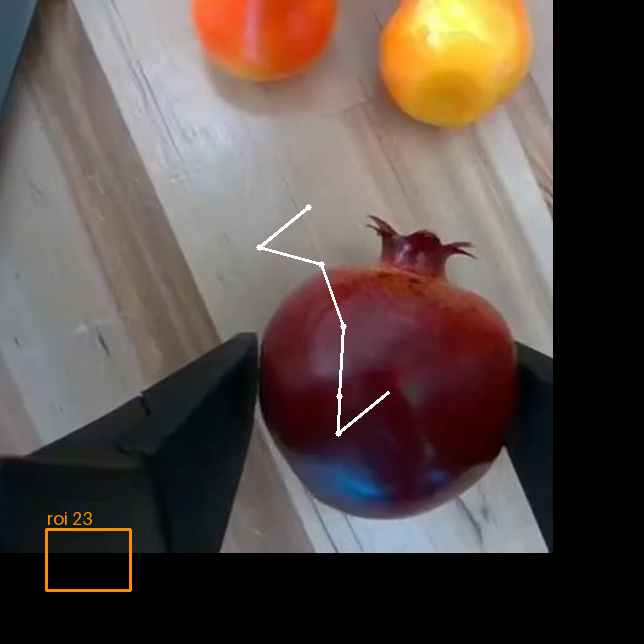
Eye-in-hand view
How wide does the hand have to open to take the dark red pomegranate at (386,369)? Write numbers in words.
Four centimetres.

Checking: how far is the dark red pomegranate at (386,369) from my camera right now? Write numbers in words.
Eight centimetres.

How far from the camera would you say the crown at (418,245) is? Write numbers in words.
Ten centimetres.

